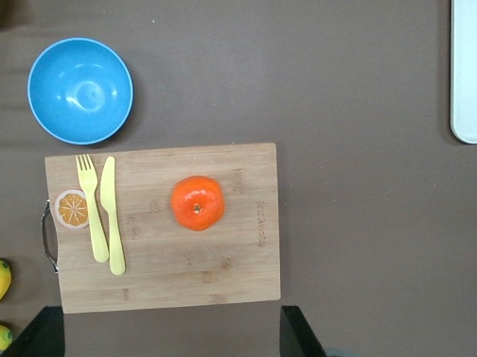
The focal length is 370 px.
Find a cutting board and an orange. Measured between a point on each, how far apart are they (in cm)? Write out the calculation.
Cutting board: pixel (179, 266), depth ≈ 54.3 cm
Orange: pixel (196, 202), depth ≈ 47.3 cm
Gap across the image ≈ 10.4 cm
Depth gap = 54.3 - 47.3 = 7.0 cm
Distance = √(gap across the image² + depth gap²) = √(10.4² + 7.0²) = 12.5 cm
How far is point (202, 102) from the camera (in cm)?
52.7
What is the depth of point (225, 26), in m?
0.514
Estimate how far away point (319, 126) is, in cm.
53.5
